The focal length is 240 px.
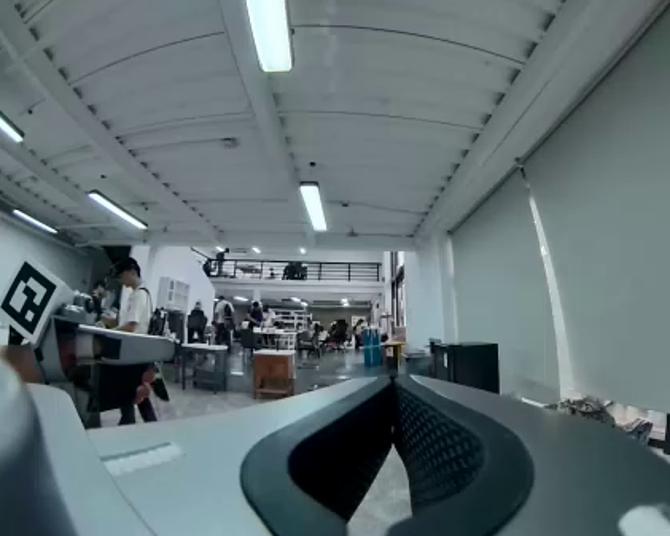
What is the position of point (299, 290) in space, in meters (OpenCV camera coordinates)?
(-0.785, 0.495, 5.420)

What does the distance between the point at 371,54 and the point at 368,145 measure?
3.093 ft

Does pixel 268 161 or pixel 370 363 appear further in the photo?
pixel 370 363

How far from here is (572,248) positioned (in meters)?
1.106

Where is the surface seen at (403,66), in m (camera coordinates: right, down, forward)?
(0.408, -1.428, 1.319)

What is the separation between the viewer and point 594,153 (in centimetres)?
82.7

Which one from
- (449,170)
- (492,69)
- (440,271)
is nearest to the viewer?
(492,69)

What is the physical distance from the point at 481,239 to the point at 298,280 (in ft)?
13.057

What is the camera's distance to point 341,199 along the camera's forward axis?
3.247 metres

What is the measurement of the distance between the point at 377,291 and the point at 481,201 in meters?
3.243

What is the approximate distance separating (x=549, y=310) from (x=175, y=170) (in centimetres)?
415.3

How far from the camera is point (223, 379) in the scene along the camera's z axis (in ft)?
13.149

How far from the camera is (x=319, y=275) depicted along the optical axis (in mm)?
5424

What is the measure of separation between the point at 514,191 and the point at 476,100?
89.4 centimetres

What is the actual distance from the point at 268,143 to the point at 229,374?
4660mm

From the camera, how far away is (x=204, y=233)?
13.721ft

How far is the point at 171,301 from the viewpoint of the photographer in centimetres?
515.0

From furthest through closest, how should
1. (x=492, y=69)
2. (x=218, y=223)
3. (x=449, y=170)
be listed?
(x=218, y=223)
(x=449, y=170)
(x=492, y=69)

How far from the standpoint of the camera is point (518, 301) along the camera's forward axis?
1.727m

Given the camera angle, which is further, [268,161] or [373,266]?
[373,266]

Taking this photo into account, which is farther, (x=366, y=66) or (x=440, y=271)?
(x=440, y=271)

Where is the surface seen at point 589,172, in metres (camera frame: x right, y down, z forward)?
(1.551, -0.610, 0.892)

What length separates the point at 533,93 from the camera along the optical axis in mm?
1017
